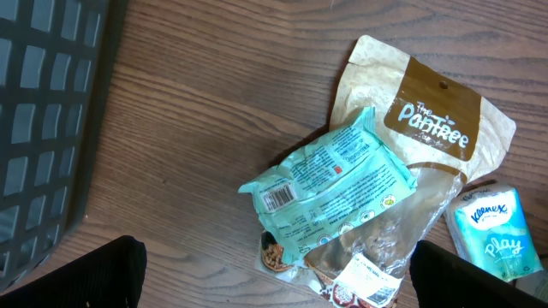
Q: Relative to my fingertips, how far to the side is the brown PanTree pouch (cm)?
A: 12.6 cm to the right
Q: Relative to my fingertips, how far to the side is the teal packet near (341, 179) (cm)?
A: 5.2 cm to the right
Q: tcp to the brown PanTree pouch along the approach axis, how far
Measure in cm.
A: ~12.4 cm
